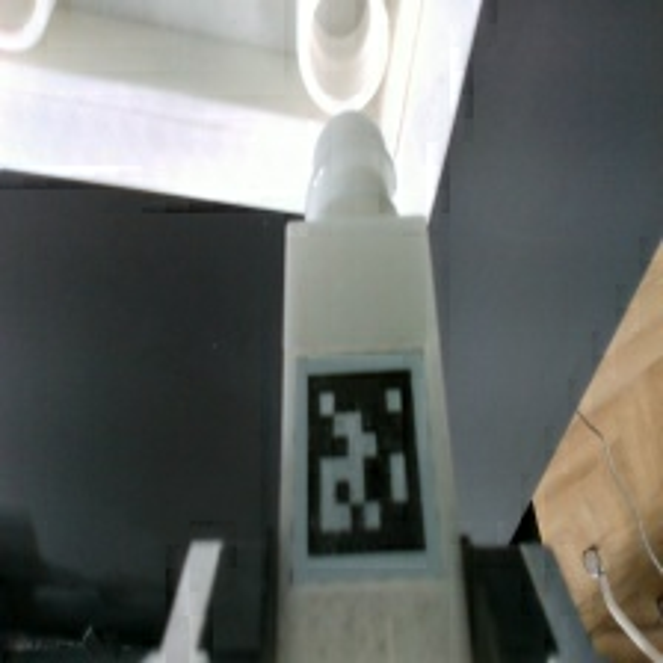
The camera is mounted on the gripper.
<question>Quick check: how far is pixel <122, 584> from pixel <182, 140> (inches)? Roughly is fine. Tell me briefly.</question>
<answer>Roughly 11 in in a straight line.</answer>
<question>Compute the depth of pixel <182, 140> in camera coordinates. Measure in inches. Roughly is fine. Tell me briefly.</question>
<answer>Close to 7 in.</answer>
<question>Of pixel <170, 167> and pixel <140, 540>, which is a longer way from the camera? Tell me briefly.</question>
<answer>Pixel <140, 540> is deeper.</answer>
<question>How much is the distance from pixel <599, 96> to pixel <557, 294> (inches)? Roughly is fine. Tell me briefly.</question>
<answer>3 in</answer>
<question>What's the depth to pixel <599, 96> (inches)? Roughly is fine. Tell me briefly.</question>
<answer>Somewhere near 9 in.</answer>
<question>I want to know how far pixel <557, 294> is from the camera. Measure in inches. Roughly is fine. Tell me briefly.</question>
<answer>Somewhere near 11 in.</answer>
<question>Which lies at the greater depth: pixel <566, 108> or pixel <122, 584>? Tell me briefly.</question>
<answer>Pixel <122, 584>.</answer>
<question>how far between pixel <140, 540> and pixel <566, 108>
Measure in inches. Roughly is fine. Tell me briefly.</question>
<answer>13 in</answer>
